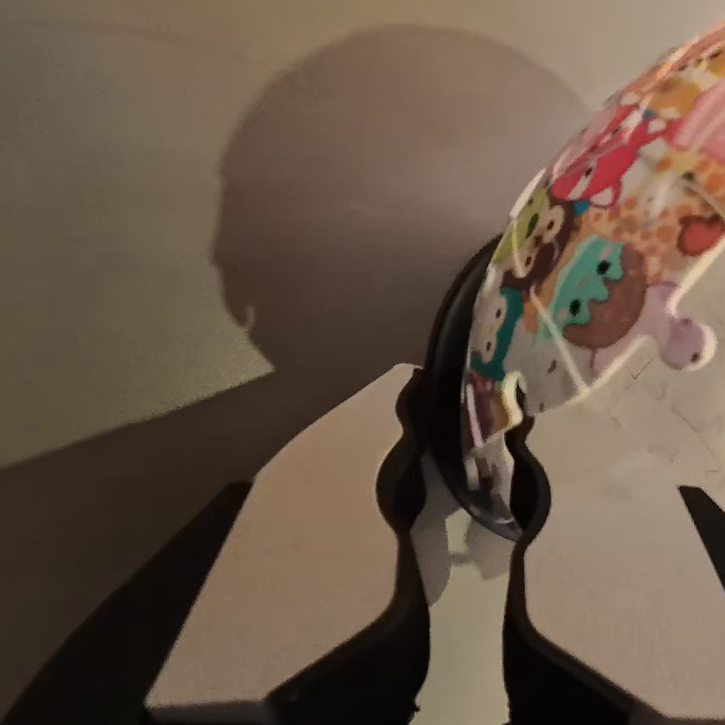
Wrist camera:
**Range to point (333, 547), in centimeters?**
8.1 centimeters

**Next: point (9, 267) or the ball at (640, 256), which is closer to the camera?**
The ball at (640, 256)

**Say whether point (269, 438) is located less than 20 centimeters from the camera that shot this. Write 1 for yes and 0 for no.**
1

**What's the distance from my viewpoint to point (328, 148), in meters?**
0.137 meters

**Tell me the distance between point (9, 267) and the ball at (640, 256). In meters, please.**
0.104 meters

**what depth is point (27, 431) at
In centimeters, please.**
11.7 centimeters

